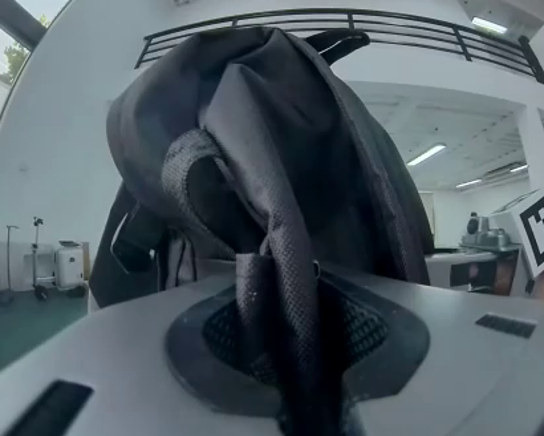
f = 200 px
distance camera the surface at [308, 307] The range from the camera to the surface at [308, 307] is 8.8 cm.
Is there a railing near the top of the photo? Yes, a dark railing runs along the upper level near the top of the photo.
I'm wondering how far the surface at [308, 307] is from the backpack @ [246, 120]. The vector from the backpack @ [246, 120] to the surface at [308, 307] has a length of 9.5 cm.
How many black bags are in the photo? Just one.
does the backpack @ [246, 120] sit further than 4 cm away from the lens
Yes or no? yes
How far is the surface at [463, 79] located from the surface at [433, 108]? The vector from the surface at [463, 79] to the surface at [433, 108] has a length of 70.4 cm.
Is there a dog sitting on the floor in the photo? No, there is no dog in the photo.
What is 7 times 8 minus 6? 7 times 8 minus 6 is 50.
